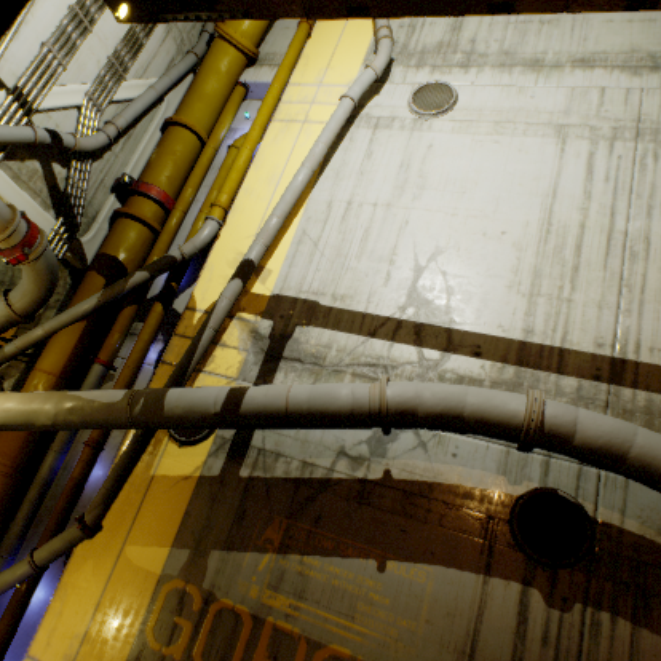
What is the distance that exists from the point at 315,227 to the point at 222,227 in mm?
1535

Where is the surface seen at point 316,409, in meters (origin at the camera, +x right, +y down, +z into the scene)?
(-0.16, 0.86, 5.54)

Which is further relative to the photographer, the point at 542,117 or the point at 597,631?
the point at 542,117

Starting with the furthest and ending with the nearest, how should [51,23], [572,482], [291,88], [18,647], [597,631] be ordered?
[291,88]
[51,23]
[18,647]
[572,482]
[597,631]

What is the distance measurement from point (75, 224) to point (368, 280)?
496 cm

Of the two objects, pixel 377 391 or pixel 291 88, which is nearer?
pixel 377 391

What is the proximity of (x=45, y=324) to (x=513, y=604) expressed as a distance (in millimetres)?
7511

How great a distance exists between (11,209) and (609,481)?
27.1ft

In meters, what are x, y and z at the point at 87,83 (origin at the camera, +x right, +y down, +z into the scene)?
(-3.96, -3.99, 8.15)

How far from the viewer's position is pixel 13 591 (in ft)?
23.0

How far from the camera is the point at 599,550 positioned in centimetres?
549

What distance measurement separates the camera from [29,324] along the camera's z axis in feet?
28.0

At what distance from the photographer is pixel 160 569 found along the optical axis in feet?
20.7

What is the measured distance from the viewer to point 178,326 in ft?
25.9

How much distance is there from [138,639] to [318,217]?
631 cm

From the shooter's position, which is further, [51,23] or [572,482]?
[51,23]

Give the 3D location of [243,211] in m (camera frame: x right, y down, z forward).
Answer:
(-1.50, -2.02, 8.66)

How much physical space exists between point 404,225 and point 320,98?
345 cm

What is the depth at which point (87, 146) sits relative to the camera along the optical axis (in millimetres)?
7987

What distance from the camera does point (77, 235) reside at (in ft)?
28.2

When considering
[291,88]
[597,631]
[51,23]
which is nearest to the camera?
[597,631]

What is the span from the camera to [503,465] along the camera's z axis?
605 cm

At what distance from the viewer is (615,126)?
7.84 m
